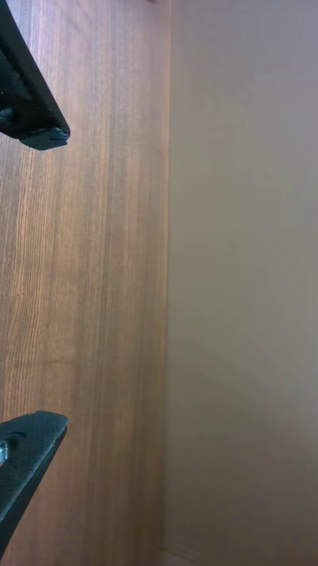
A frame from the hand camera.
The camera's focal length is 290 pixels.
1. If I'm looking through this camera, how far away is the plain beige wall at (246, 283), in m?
The camera sees the plain beige wall at (246, 283) at a depth of 0.553 meters.
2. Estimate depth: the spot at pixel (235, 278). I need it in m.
The spot at pixel (235, 278) appears at a camera distance of 0.563 meters.
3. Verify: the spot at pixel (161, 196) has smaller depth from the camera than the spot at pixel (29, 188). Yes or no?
No
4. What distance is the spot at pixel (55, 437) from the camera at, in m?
Along the camera's viewing axis, the spot at pixel (55, 437) is 0.082 meters out.
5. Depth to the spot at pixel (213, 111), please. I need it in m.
The spot at pixel (213, 111) sits 0.615 meters from the camera.
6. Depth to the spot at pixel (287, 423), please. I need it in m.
The range from the camera to the spot at pixel (287, 423) is 0.498 meters.
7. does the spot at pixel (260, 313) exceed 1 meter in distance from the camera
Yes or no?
No
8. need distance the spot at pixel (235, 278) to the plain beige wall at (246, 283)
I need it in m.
Measured point to point, the spot at pixel (235, 278) and the plain beige wall at (246, 283) are 0.023 meters apart.
